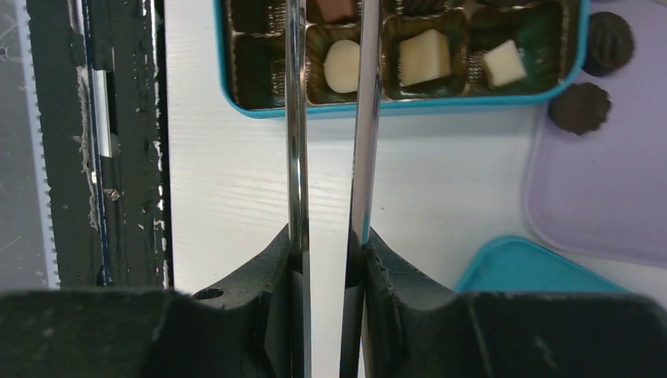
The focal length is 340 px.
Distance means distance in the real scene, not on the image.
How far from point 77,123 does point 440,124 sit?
28.9 centimetres

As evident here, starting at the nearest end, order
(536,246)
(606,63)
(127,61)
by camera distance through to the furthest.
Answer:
(606,63), (536,246), (127,61)

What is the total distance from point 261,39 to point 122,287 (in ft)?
0.816

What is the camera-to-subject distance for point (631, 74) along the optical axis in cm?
19.5

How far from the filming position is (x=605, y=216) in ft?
0.691

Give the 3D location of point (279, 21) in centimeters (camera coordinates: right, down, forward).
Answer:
(-3.4, -11.1, 22.3)

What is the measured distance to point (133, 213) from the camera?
28.6 cm

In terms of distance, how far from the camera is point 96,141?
0.921 feet

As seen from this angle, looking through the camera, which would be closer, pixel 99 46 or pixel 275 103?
pixel 275 103

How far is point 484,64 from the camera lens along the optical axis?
7.23 inches

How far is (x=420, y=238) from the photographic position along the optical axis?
24.0 cm

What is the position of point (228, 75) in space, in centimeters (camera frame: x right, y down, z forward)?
(-5.9, -6.5, 19.3)

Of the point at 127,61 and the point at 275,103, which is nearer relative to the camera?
the point at 275,103

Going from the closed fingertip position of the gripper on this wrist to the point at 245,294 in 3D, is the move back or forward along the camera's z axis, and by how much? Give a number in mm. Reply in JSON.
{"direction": "back", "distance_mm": 77}

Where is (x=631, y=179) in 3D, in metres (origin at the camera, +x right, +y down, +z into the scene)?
(0.182, -0.007, 0.204)

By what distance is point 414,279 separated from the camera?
8.4 cm

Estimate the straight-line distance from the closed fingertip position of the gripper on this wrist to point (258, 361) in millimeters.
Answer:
90

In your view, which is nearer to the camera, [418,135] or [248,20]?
[248,20]

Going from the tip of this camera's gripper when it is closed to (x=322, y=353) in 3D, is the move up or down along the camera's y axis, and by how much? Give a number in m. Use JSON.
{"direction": "down", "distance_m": 0.115}

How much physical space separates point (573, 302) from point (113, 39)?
0.327m

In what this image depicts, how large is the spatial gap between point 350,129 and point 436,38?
0.257 feet

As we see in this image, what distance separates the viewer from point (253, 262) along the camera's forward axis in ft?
0.318

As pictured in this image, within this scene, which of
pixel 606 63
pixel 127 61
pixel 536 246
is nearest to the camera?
pixel 606 63

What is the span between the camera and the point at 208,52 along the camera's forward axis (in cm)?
25.0

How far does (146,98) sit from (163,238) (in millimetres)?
114

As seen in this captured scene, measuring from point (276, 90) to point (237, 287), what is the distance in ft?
0.619

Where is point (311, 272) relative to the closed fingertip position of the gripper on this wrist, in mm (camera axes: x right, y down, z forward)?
(-14, 46, 112)
